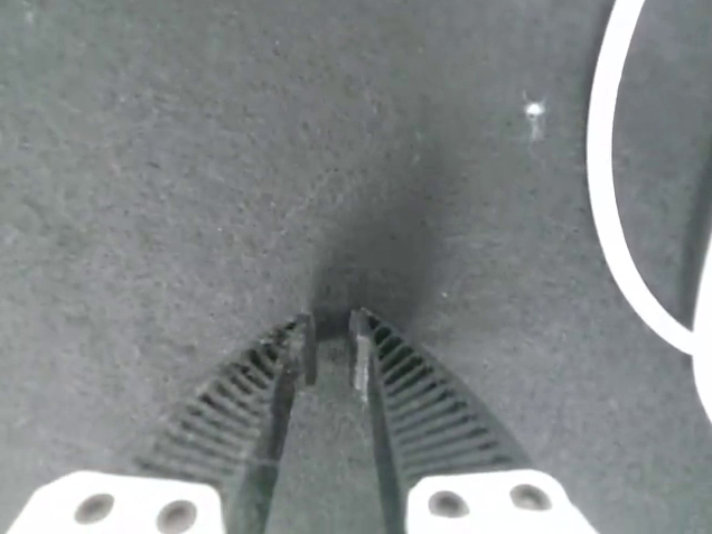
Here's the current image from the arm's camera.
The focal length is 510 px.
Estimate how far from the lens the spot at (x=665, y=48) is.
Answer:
I'd estimate 10 centimeters.
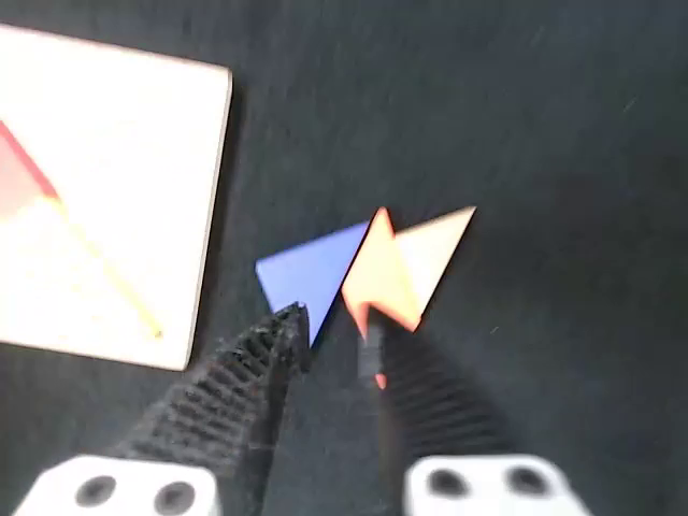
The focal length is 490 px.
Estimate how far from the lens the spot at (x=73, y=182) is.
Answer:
I'd estimate 20 centimeters.
